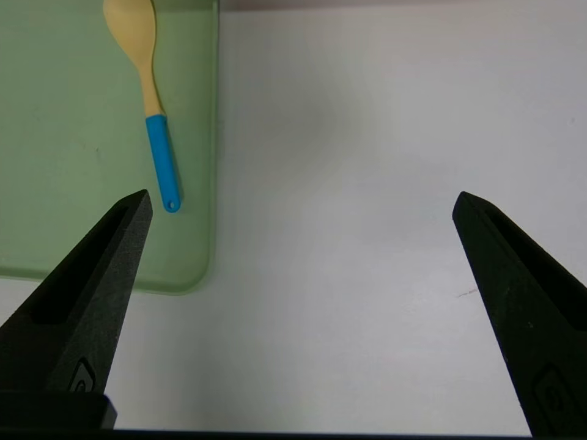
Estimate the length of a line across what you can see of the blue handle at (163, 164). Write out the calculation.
Actual size ~ 7.6 cm
Edges: (155, 115), (172, 212)
Size in the image = sqrt((172 - 155)**2 + (212 - 115)**2) = 98 px
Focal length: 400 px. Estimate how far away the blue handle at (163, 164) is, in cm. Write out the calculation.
Depth = focal length * actual size / size in the image = 400 * 7.6 / 98 = 31.0 cm
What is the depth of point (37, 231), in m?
0.357
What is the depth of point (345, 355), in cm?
31.4
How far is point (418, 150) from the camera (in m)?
0.289
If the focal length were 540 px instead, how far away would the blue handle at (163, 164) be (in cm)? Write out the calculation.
Depth = focal length * actual size / size in the image = 540 * 7.6 / 98 = 41.9 cm
